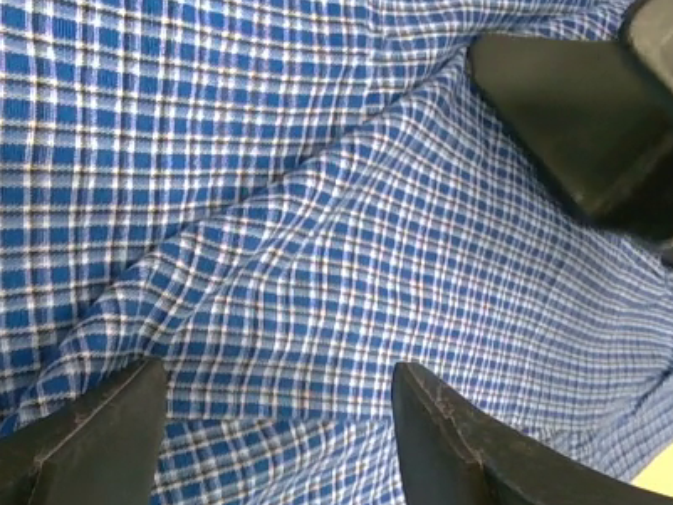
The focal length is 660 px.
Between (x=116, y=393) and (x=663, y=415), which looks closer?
(x=116, y=393)

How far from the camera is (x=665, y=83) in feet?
0.451

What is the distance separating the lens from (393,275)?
0.198m

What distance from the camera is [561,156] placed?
0.230 metres

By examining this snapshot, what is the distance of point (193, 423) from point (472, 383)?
112mm

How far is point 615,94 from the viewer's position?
22.9 cm

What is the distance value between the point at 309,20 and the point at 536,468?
122mm

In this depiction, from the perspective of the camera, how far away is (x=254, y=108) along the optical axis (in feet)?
0.523

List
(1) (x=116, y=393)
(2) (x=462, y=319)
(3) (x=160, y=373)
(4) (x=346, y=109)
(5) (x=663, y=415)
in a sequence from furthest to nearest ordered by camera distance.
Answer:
1. (5) (x=663, y=415)
2. (2) (x=462, y=319)
3. (4) (x=346, y=109)
4. (3) (x=160, y=373)
5. (1) (x=116, y=393)

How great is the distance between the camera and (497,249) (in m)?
0.235

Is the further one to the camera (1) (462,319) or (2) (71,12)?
(1) (462,319)

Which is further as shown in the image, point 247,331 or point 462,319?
point 462,319

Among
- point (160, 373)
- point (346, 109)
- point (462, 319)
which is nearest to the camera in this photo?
point (160, 373)

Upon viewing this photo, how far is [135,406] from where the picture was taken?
4.81 inches

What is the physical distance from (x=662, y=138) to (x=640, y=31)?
11.3 cm

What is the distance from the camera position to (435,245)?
21.3 cm

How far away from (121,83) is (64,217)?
0.099 feet

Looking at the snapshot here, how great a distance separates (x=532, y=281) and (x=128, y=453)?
17.8cm

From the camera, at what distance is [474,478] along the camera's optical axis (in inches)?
3.21

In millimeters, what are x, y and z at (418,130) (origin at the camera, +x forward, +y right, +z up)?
(199, 24, 36)

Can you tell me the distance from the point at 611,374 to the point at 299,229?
222 mm

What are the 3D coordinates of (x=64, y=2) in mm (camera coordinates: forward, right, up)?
(125, -52, 47)

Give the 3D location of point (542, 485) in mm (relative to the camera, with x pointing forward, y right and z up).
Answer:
(77, 25, -28)
